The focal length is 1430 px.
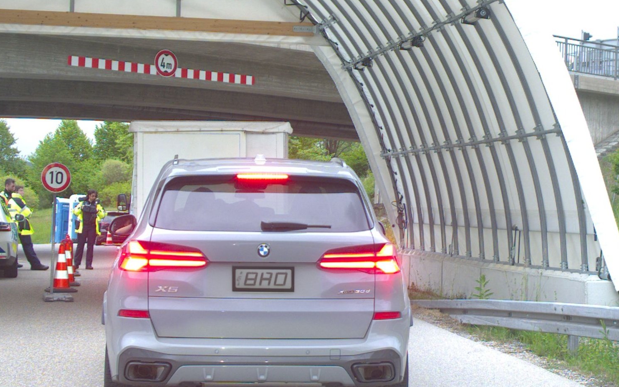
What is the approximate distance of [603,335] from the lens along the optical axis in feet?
42.5

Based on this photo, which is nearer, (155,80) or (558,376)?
(558,376)

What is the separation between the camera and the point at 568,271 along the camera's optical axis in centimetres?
1860

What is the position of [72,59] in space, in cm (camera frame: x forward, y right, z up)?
(3759, -620, 349)

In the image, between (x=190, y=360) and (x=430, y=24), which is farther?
(x=430, y=24)

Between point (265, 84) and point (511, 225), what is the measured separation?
68.1 feet

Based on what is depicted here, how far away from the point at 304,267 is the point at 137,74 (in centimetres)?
3064

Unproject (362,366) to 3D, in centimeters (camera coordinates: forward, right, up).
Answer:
(848, 32, -102)

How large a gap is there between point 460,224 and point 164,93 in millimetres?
22922

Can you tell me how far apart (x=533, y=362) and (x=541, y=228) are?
248 inches

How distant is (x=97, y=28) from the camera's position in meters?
25.8

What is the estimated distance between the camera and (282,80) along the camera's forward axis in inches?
1640

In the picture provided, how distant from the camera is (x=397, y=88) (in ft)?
82.6

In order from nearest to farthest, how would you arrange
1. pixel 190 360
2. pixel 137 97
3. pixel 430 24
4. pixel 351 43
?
pixel 190 360, pixel 430 24, pixel 351 43, pixel 137 97

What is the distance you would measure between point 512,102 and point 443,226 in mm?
5412

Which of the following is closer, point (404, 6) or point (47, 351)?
point (47, 351)

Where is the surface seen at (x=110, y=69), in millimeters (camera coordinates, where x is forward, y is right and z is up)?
(38330, -5312, 3271)

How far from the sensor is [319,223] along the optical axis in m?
8.83

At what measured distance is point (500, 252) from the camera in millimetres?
22446

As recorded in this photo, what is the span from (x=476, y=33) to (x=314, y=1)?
23.3 ft

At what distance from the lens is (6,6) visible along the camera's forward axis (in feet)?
83.8

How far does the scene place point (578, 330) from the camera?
44.6 feet

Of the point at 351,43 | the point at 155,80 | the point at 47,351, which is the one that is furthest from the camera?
the point at 155,80
